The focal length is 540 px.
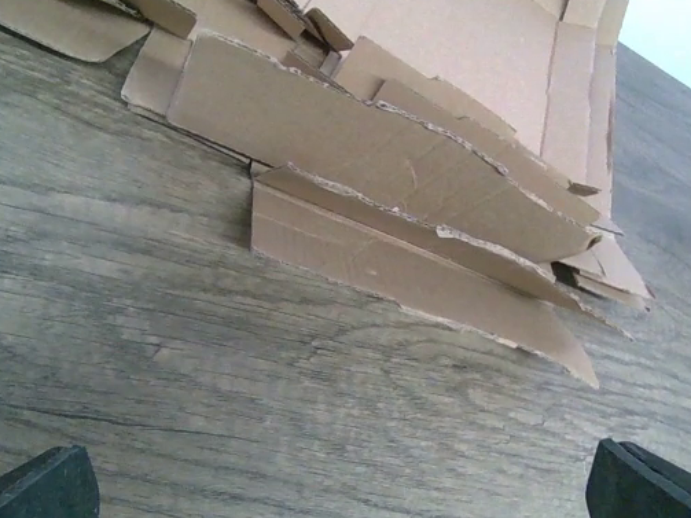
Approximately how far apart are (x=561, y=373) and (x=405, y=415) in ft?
0.35

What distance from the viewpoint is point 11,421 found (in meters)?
0.16

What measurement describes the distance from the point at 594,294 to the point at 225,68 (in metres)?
0.26

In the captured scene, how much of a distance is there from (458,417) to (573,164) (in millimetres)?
182

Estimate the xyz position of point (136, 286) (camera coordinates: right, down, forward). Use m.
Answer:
(-0.076, 0.010, 0.195)

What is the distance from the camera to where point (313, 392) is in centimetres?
20.9

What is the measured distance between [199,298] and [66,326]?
4.7cm

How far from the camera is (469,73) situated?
344 mm

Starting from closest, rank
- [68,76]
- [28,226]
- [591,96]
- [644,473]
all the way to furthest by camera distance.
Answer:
[644,473] < [28,226] < [68,76] < [591,96]

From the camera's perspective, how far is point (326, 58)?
276 millimetres

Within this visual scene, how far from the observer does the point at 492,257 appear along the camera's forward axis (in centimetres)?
23.9

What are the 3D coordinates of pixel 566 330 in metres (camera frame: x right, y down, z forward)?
(0.113, 0.036, 0.273)

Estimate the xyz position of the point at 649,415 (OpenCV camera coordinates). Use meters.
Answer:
(0.172, 0.089, 0.301)

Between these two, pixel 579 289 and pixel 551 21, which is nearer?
pixel 579 289

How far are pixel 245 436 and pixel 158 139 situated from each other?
128 mm

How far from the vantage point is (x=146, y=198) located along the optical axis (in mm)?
213

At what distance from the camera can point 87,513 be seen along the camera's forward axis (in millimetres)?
90

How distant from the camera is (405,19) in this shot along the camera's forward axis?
13.27 inches

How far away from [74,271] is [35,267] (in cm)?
1.2

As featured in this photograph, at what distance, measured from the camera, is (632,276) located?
1.037 feet

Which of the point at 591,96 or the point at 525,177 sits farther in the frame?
the point at 591,96

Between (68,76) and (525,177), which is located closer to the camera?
(68,76)

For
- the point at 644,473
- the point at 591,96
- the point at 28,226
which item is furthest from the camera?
the point at 591,96
